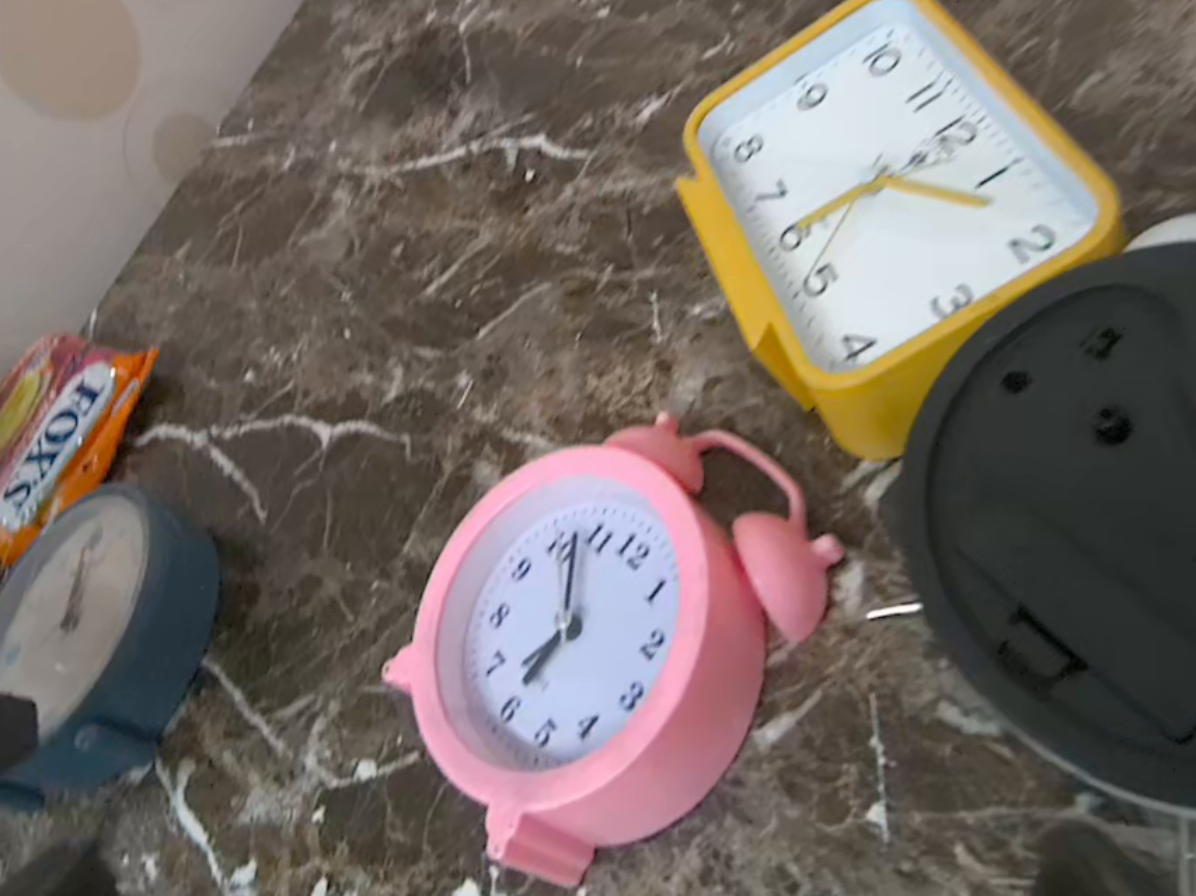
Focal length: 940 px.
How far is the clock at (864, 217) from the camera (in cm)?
27.8
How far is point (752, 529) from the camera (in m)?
0.279
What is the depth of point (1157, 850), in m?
0.211
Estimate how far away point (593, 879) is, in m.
0.274
